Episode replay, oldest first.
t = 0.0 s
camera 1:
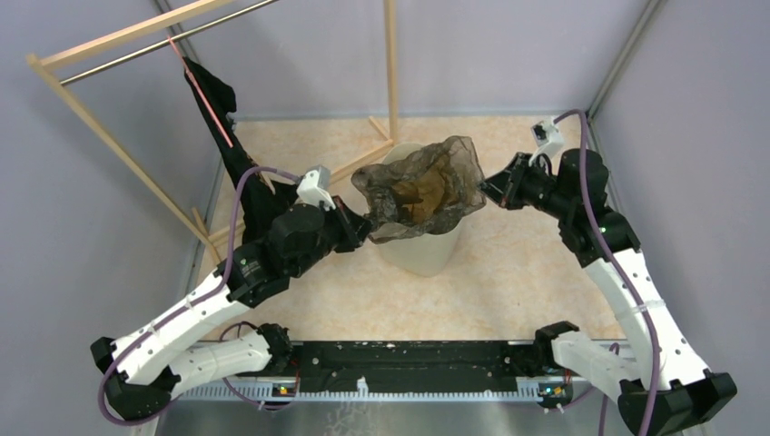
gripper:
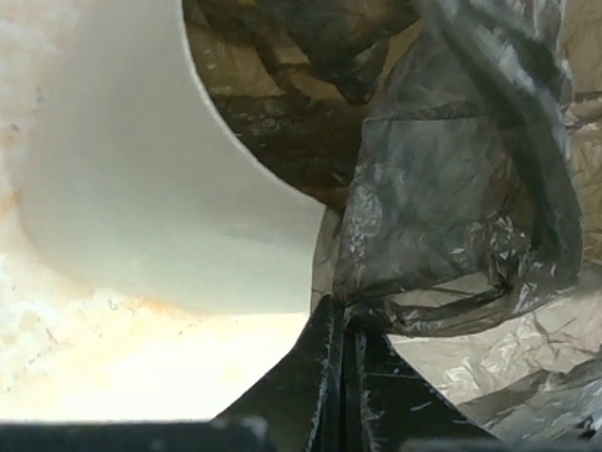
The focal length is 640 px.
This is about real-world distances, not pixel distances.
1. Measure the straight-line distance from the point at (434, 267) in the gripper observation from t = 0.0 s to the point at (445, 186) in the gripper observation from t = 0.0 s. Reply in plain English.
They're about 1.6 cm apart.
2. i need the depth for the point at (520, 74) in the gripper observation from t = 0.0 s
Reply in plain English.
Estimated at 11.0 cm.
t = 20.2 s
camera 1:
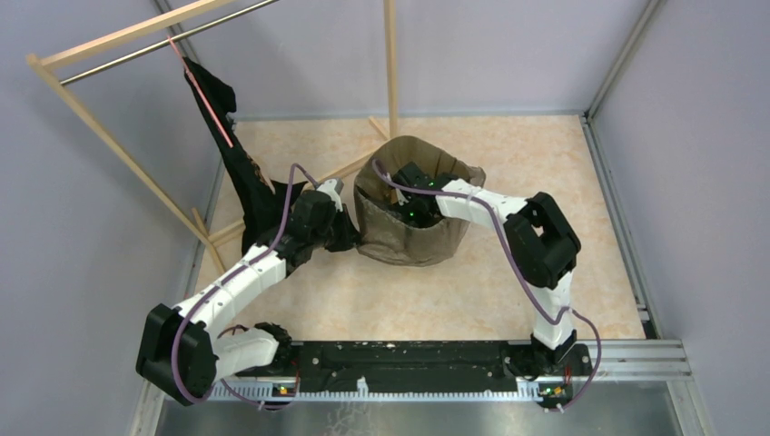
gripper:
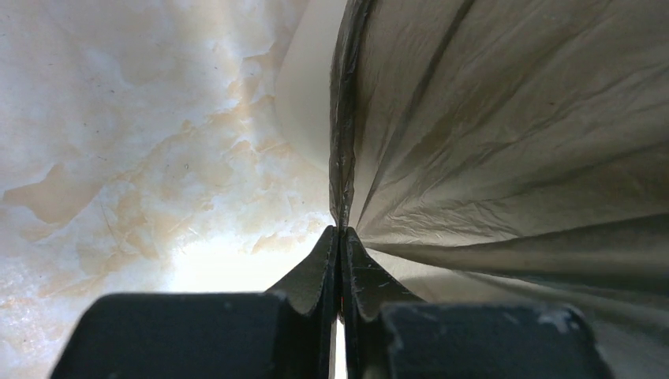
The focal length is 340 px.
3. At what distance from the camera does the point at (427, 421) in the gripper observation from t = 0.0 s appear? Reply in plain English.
That's 7.9 cm.
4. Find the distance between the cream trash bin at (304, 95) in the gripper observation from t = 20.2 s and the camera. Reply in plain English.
The cream trash bin at (304, 95) in the gripper observation from t = 20.2 s sits about 24.1 cm away.
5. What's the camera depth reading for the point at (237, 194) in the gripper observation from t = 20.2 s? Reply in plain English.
Roughly 23.3 cm from the viewpoint.
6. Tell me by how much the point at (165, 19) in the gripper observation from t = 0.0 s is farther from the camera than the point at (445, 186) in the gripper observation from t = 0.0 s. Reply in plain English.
3.3 cm, approximately.
